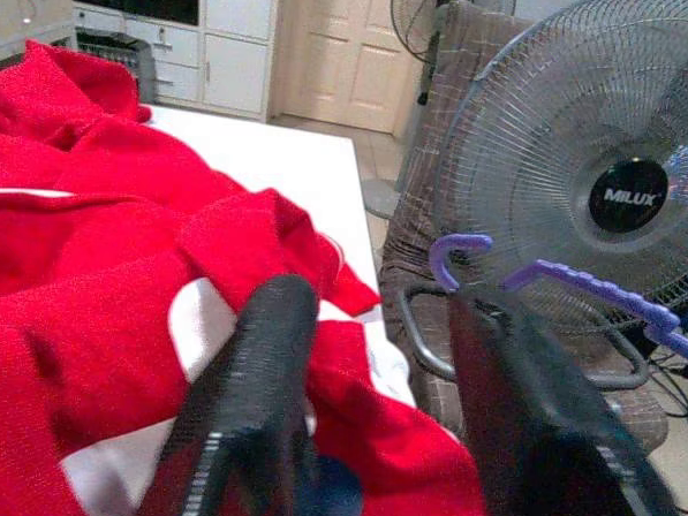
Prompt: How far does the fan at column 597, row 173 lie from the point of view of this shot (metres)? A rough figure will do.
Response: approximately 0.58 m

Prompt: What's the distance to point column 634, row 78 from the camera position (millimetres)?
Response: approximately 548 mm

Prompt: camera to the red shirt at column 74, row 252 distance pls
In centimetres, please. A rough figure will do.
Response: approximately 19 cm

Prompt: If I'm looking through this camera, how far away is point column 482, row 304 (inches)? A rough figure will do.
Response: approximately 3 in

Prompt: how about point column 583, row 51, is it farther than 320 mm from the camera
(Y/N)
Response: Y

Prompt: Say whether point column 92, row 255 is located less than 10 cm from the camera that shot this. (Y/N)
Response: N

